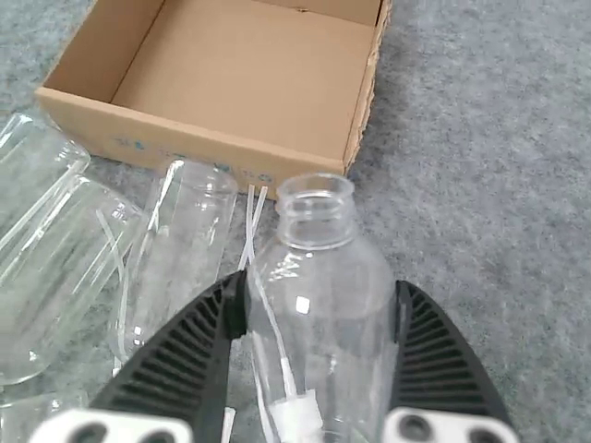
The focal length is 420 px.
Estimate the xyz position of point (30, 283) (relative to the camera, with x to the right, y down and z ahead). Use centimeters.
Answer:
(-14.5, 3.3, 22.1)

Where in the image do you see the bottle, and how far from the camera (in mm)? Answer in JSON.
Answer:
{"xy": [319, 278], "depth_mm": 122}

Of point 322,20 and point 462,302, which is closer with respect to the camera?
point 462,302

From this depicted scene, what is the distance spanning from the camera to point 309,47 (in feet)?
0.95

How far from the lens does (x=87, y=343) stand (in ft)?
0.69

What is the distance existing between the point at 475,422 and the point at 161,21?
306 mm

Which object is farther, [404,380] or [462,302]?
[462,302]

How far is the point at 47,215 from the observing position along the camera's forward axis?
9.34 inches

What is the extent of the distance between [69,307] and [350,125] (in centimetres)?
19.0

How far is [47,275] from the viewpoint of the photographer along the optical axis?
0.731 ft

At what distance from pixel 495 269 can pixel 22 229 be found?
264 millimetres

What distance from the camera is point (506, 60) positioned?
29.1cm

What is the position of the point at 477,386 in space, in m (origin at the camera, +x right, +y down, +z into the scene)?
(0.036, 0.034, 0.086)

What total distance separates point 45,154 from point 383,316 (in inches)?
9.18

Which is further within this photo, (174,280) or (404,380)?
(174,280)

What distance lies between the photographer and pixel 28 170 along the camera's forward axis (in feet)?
0.82

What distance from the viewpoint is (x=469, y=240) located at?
23.7 cm

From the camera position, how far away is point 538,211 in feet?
0.80
